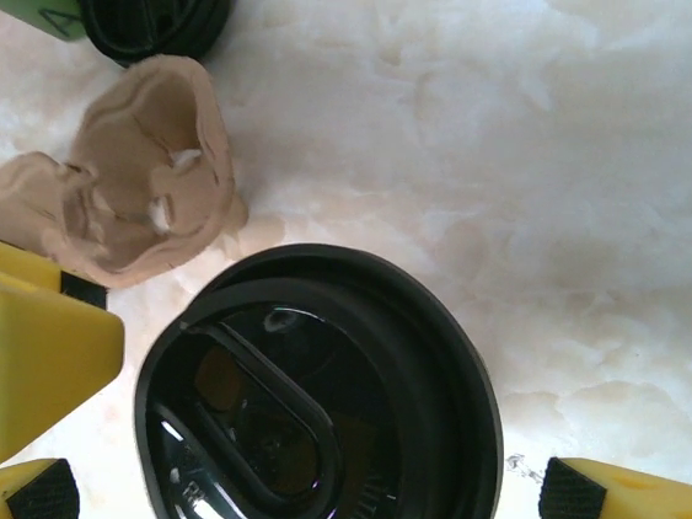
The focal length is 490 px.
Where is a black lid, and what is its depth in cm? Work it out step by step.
Position in the image: (130, 31)
Edge pixels: (86, 33), (220, 33)
Apparent size = 220 − 86 = 134 px
Real size ≈ 7.6 cm
Distance from the camera = focal length × real size / apparent size = 490 × 7.6 / 134 = 27.8 cm
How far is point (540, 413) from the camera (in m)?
0.186
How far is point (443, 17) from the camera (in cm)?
21.5
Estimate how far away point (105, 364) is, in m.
0.111
